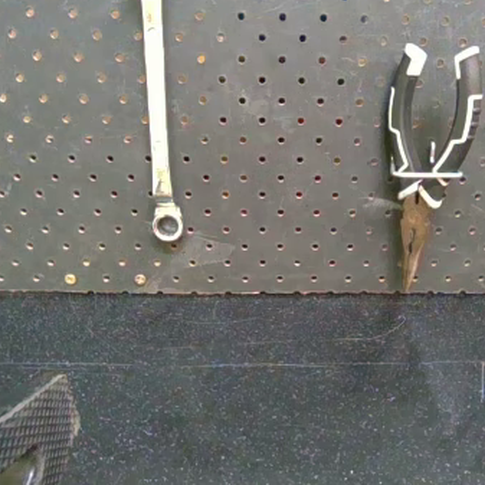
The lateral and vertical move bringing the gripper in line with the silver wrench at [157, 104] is 9.9 centimeters left and 1.1 centimeters up.
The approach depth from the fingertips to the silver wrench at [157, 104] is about 22.6 centimeters.
